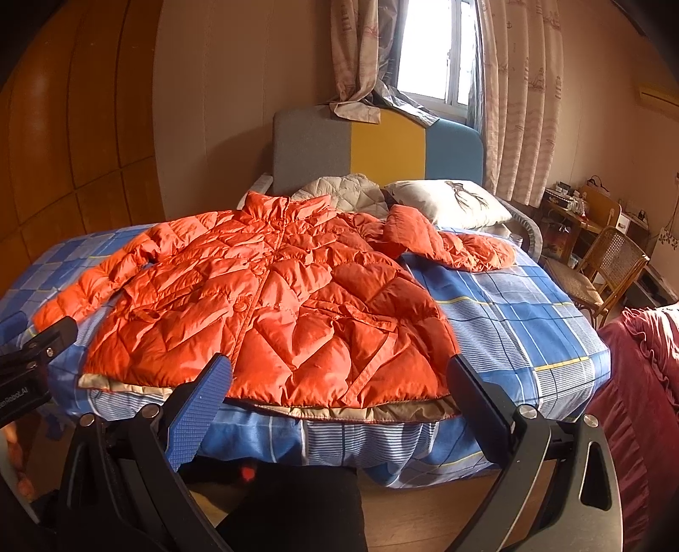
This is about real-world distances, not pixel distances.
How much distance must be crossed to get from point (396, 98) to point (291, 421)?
1.475 metres

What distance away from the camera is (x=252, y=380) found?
0.692ft

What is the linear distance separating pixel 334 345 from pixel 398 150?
3.805 ft

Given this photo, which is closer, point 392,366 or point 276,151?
point 392,366

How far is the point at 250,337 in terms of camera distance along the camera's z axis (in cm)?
25.7

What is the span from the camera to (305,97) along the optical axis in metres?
1.200

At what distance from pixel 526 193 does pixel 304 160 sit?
4.552 ft

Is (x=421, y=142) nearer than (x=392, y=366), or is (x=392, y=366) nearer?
(x=392, y=366)

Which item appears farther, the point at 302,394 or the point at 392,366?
the point at 392,366

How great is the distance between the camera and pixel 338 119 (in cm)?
107.4

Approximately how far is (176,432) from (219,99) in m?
1.732

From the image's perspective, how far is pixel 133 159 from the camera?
108.2 cm

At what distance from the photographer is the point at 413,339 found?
0.286 meters

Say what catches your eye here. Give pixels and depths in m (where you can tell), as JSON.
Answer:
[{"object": "wicker chair", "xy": [602, 271]}, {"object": "beige quilt", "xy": [343, 191], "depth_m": 1.037}, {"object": "white pillow", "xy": [446, 204], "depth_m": 0.897}, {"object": "dark red cover", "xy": [637, 382]}]

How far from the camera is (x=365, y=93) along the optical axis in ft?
3.334

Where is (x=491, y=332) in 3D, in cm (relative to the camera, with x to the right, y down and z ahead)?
(23.3, 7.5, 35.1)

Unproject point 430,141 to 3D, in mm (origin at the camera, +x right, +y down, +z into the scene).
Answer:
(462, -719, 1130)

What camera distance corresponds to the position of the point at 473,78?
1032mm
